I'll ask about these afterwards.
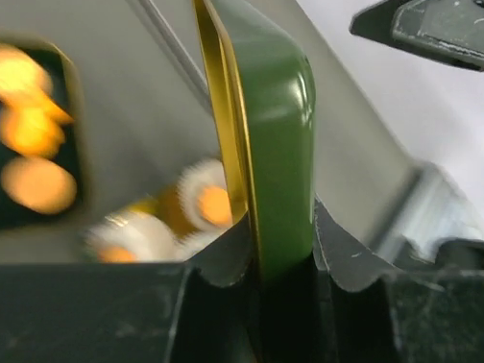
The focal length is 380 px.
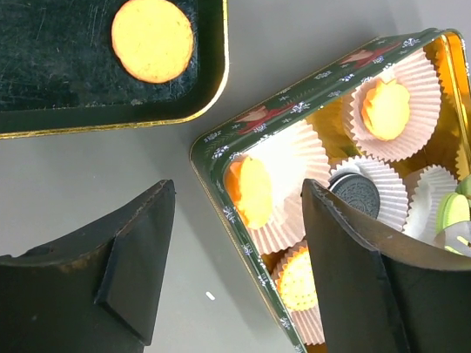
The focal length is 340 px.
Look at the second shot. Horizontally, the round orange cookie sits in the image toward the left.
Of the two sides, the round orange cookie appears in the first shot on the left.
